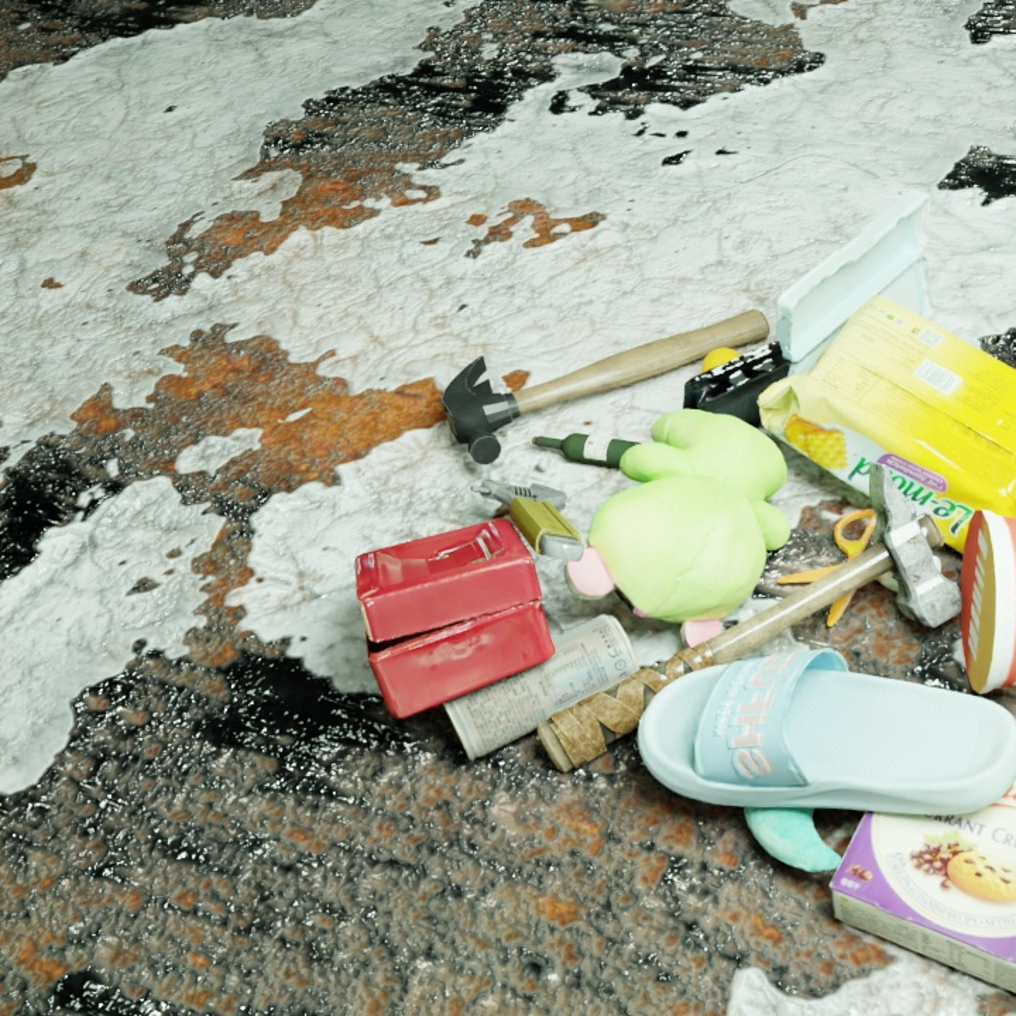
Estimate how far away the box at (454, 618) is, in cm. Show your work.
Edge pixels: (366, 638), (541, 593)
Real size across the line of sight ≈ 13.1 cm
Size in pixels = √((541 − 366)² + (638 − 593)²) = 181 px
Focal length ≈ 1290 px
Distance = focal length × real size / size in pixels = 1290 × 13.1 / 181 = 93.4 cm
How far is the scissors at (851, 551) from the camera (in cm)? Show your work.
Edge pixels: (826, 614), (936, 530)
Real size across the line of sight ≈ 10.6 cm
Size in pixels = √((936 − 826)² + (614 − 530)²) = 138 px
Distance = focal length × real size / size in pixels = 1290 × 10.6 / 138 = 99.1 cm
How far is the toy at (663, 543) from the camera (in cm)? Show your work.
Edge pixels: (743, 421), (647, 618)
Real size across the line of sight ≈ 16.6 cm
Size in pixels = √((743 − 647)² + (618 − 421)²) = 219 px
Distance = focal length × real size / size in pixels = 1290 × 16.6 / 219 = 97.8 cm
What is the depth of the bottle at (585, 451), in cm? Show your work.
Edge pixels: (531, 440), (624, 453)
Real size across the line of sight ≈ 8.1 cm
Size in pixels = √((624 − 531)² + (453 − 440)²) = 94 px
Distance = focal length × real size / size in pixels = 1290 × 8.1 / 94 = 111.2 cm
